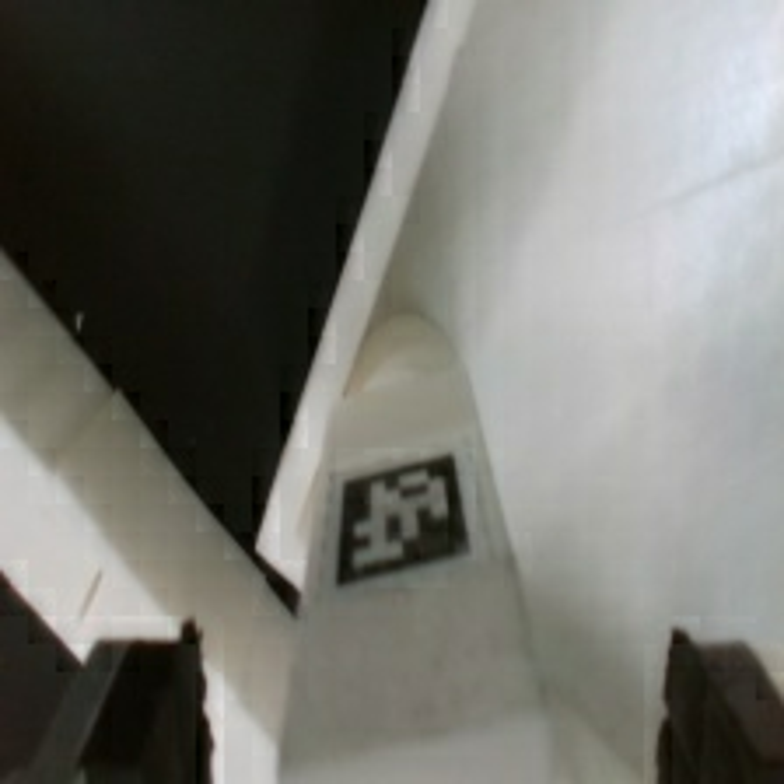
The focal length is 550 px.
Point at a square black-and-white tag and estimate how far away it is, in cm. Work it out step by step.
Location: (397, 519)
Endpoints: (341, 532), (464, 503)
Span in the image = sqrt((464 - 341)**2 + (532 - 503)**2) = 126 px
True span ~ 1.9 cm
Depth = focal length * true span / span in the image = 550 * 1.9 / 126 = 8.3 cm
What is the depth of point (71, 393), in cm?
13.2
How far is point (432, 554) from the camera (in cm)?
7.6
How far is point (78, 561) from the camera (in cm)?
12.2
